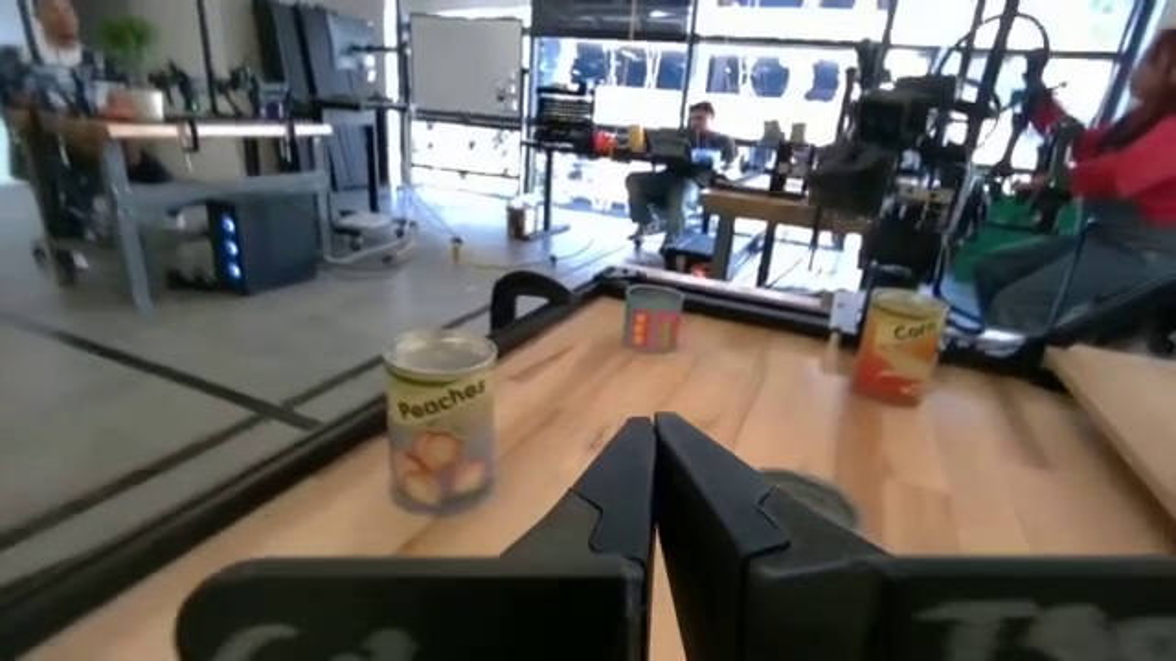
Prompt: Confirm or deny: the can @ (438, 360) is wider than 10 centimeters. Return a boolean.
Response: False

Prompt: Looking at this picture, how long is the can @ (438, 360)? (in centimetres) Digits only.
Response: 11.5

